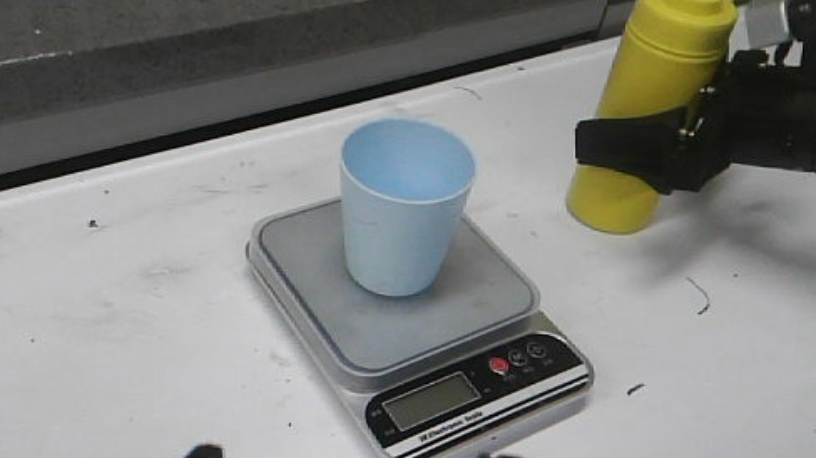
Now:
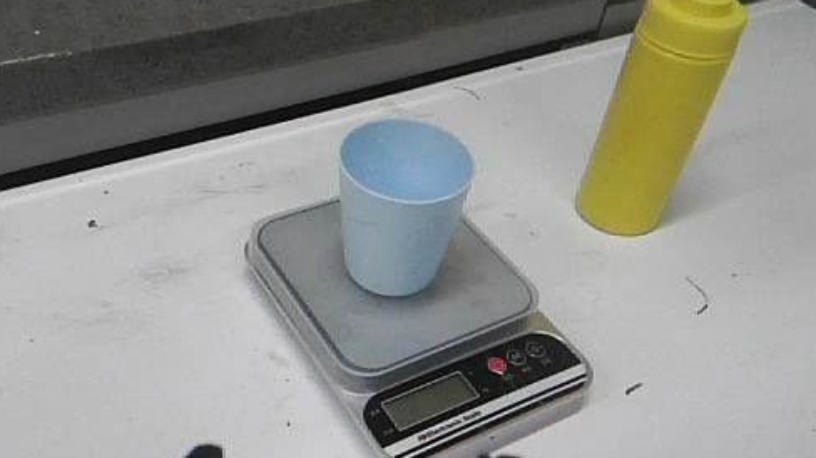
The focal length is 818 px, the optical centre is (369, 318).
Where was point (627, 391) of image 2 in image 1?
[629, 392]
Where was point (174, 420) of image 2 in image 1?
[175, 420]
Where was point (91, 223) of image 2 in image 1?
[91, 223]
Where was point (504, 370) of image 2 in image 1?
[505, 370]
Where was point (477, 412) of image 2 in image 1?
[479, 412]
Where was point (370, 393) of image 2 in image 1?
[371, 394]
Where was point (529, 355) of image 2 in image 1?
[530, 355]
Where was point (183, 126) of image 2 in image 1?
[183, 125]
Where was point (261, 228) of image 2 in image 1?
[262, 228]
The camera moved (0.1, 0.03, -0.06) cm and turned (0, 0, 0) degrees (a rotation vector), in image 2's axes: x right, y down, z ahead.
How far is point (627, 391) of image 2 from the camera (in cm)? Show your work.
Match in image 1: (629, 392)
Lens distortion: small
Without the rotation = (629, 392) rotated by (0, 0, 0) degrees = (629, 392)
Shift in x = 629 − 627 = 2 px, too small to triangulate
Estimated depth ≈ 50.5 cm
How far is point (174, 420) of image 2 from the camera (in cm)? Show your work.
Match in image 1: (175, 420)
Lens distortion: small
Without the rotation = (175, 420) rotated by (0, 0, 0) degrees = (175, 420)
Shift in x = 175 − 174 = 1 px, too small to triangulate
Estimated depth ≈ 45.9 cm
